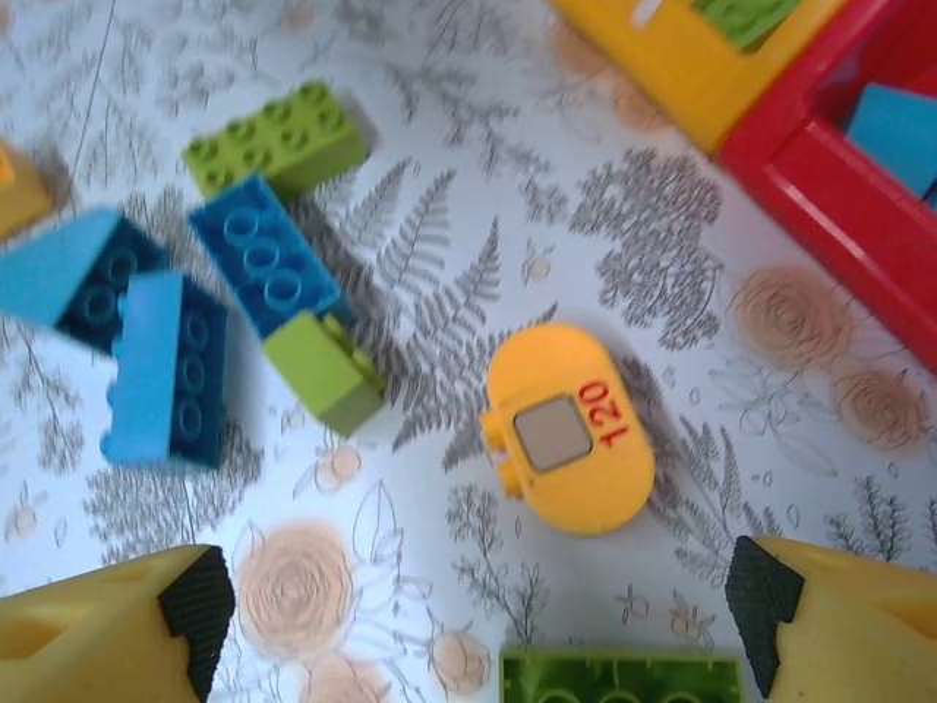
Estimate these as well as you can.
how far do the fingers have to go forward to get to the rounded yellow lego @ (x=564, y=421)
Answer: Moving straight along its axis, the tool tip reaches the level of the rounded yellow lego @ (x=564, y=421) after 7 cm.
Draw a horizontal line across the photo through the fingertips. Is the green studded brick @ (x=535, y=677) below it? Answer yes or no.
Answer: Yes.
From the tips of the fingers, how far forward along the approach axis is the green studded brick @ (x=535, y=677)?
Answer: In the pointing direction, the distance still to close between the jaws and the green studded brick @ (x=535, y=677) is 3 cm.
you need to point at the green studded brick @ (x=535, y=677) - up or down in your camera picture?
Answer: In the gripper's camera frame, the direction toward the green studded brick @ (x=535, y=677) is down.
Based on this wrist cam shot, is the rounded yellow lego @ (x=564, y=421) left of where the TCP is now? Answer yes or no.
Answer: no
